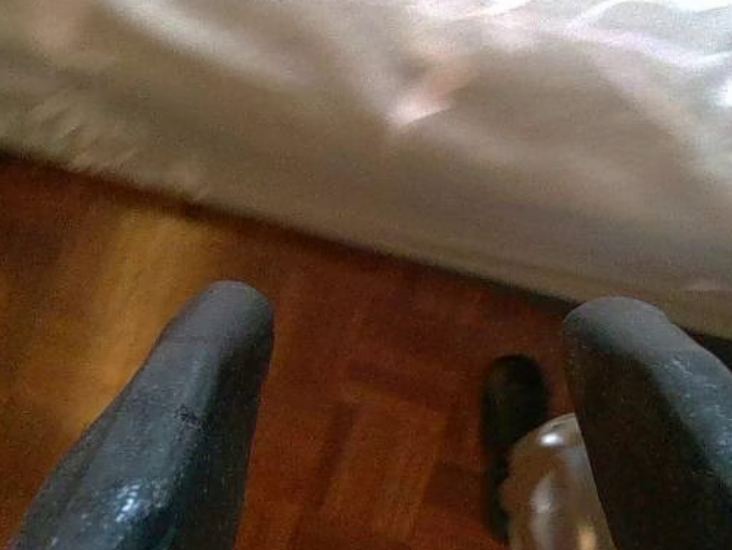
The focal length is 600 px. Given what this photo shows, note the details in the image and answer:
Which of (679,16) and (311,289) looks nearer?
(679,16)

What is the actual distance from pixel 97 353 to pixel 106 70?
555 mm

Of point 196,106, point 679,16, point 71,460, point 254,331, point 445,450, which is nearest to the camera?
point 71,460

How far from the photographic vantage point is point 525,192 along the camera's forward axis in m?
0.245

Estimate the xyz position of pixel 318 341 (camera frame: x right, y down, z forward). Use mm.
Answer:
(-57, 81, 712)

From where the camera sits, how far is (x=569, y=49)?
0.218 meters

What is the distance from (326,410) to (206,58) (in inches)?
20.19

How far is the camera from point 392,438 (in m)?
0.695

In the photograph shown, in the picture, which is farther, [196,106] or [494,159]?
[196,106]

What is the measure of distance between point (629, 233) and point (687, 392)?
0.189 meters

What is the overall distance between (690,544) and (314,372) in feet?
2.166

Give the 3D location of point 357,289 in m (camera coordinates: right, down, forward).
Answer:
(-0.011, 0.018, 0.708)

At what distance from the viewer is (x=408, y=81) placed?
238mm

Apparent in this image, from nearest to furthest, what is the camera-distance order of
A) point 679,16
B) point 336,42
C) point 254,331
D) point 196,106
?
point 254,331 < point 679,16 < point 336,42 < point 196,106

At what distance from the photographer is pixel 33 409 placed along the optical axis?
76.5 centimetres

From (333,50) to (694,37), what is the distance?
0.446 feet

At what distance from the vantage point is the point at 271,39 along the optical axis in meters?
0.251

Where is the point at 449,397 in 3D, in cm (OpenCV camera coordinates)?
(9.8, 14.4, 68.7)

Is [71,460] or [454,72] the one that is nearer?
[71,460]

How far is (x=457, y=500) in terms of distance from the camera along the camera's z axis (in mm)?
675

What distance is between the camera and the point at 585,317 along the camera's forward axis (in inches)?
3.78

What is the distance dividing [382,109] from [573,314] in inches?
6.59

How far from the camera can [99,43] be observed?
10.95 inches
